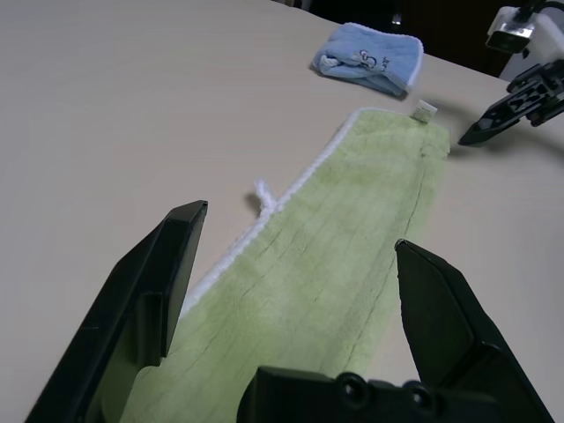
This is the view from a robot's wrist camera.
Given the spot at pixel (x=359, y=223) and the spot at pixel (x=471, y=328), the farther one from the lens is the spot at pixel (x=359, y=223).
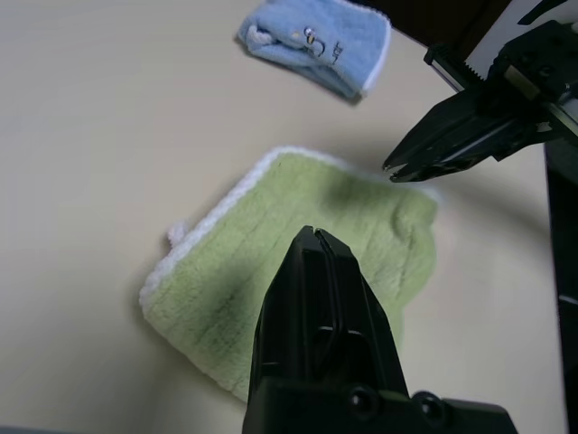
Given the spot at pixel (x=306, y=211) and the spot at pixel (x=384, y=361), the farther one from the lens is the spot at pixel (x=306, y=211).
